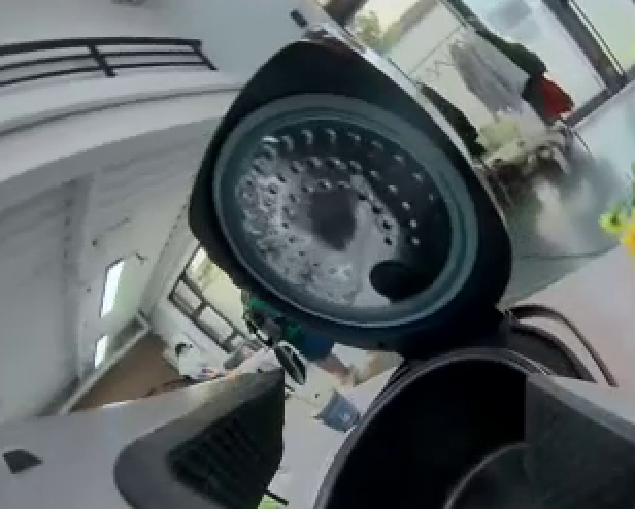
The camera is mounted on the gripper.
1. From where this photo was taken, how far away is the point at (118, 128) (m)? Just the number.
1.834
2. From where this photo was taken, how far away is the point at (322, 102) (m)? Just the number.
0.193
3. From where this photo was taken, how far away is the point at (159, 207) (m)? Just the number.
3.703
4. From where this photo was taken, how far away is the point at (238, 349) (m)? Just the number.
5.834
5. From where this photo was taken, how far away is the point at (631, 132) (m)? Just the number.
1.443
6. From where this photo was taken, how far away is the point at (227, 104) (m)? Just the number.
2.685
